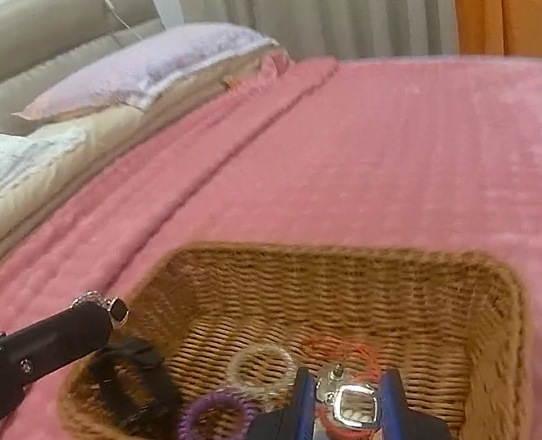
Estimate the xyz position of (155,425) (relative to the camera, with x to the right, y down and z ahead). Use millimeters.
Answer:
(-79, 125, 226)

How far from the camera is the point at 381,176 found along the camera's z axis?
0.493 meters

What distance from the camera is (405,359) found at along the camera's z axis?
0.802 feet

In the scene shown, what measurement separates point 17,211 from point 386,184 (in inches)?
21.46

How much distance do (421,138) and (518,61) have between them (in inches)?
28.56

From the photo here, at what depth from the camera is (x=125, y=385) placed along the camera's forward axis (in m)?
0.271

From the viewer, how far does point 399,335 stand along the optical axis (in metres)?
0.262

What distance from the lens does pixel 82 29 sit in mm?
1248

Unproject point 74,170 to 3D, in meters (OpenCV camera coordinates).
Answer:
(-0.345, -0.096, 0.647)

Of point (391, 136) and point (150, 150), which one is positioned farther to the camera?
point (150, 150)

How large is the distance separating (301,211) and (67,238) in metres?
0.359

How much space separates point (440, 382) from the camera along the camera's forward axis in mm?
221

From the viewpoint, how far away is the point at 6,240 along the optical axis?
0.532m

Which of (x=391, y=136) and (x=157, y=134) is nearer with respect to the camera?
(x=391, y=136)

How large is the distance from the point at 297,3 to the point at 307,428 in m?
2.005

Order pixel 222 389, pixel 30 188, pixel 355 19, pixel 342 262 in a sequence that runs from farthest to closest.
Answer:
pixel 355 19 → pixel 30 188 → pixel 342 262 → pixel 222 389

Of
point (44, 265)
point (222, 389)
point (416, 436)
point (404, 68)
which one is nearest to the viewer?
point (416, 436)

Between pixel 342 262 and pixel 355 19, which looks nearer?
pixel 342 262

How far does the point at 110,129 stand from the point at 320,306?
61.0 cm

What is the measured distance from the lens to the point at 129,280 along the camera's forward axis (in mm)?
443

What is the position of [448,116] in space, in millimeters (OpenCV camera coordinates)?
(296, -189, 638)

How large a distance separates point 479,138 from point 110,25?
139.8cm

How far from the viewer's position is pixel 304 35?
183.0cm
